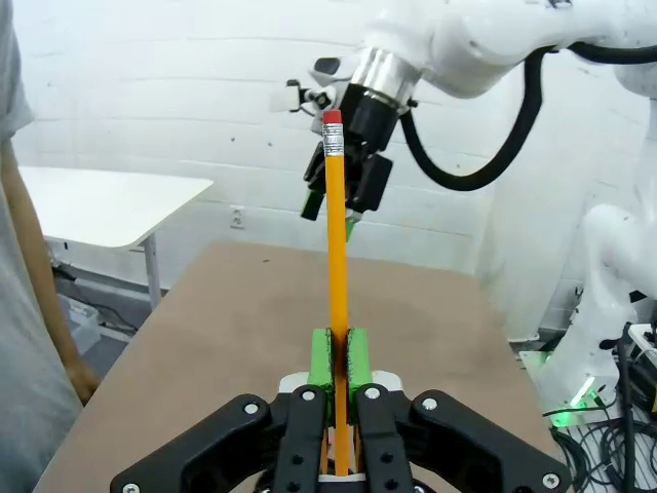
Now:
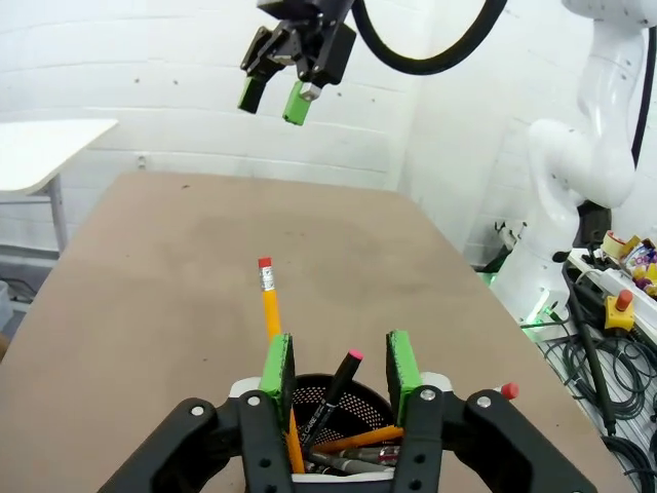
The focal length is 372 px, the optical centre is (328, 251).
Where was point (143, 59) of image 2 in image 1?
[238, 119]
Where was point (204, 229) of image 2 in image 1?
[276, 305]
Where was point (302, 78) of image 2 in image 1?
[346, 204]
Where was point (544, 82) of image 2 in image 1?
[625, 142]
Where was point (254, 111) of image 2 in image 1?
[314, 218]
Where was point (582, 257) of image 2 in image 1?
[644, 334]
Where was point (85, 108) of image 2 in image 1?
[183, 160]
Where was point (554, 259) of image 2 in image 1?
[601, 346]
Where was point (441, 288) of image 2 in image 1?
[478, 376]
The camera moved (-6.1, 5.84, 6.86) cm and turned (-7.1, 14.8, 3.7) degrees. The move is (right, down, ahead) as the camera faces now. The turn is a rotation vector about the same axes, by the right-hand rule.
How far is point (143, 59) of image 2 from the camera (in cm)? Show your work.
In image 1: (238, 119)
Lens distortion: too large to triangulate
Estimated depth: about 126.4 cm
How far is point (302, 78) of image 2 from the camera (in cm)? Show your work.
In image 1: (346, 204)
Lens distortion: too large to triangulate
Estimated depth: about 31.1 cm
